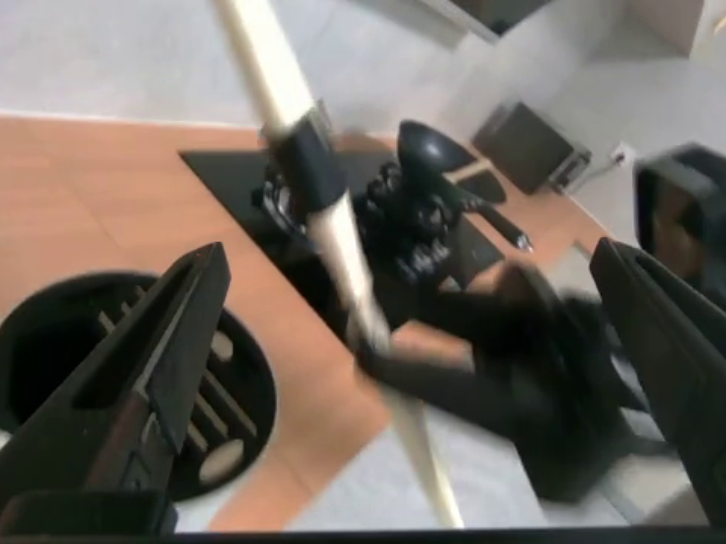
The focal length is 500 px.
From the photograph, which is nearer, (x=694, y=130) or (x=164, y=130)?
(x=164, y=130)

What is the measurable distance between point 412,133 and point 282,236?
418mm

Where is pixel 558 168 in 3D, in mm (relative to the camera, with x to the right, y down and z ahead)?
(708, -374, 1755)

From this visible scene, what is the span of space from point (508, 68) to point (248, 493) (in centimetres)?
149.5

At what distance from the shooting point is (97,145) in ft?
2.19

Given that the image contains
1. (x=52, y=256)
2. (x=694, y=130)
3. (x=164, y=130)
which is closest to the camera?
(x=52, y=256)

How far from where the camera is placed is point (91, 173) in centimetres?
62.0

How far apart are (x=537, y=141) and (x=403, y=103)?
0.72m

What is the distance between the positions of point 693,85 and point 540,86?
1.755ft

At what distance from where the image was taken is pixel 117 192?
0.62 metres

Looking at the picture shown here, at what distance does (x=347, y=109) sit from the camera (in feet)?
3.75

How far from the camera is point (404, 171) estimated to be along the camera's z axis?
3.244 ft

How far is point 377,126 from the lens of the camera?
4.238 ft

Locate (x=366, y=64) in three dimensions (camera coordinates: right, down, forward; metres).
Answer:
(0.009, -0.443, 1.050)

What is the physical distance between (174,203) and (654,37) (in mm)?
1891

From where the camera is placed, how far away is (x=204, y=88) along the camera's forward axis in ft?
2.74

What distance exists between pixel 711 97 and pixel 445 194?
1390 millimetres

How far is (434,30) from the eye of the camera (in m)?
1.12

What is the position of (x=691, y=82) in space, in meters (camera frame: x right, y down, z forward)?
(1.191, -0.687, 1.734)

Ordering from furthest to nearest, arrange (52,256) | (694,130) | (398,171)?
(694,130)
(398,171)
(52,256)

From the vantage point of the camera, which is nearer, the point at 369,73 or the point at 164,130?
the point at 164,130

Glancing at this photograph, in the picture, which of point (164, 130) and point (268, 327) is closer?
point (268, 327)

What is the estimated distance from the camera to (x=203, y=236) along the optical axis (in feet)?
2.16
